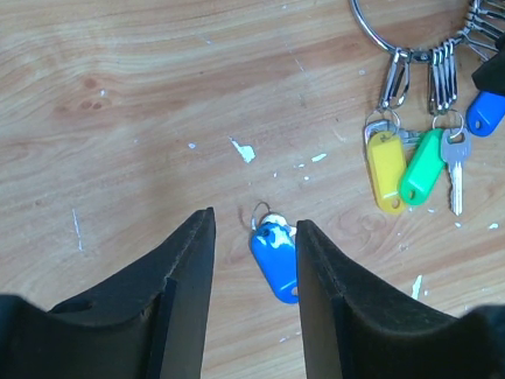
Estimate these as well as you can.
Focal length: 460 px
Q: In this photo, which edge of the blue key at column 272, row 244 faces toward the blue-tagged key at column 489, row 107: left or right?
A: right
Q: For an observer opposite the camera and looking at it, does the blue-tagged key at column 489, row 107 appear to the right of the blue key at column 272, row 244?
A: no
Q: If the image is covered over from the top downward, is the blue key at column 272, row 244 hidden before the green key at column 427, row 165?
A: no
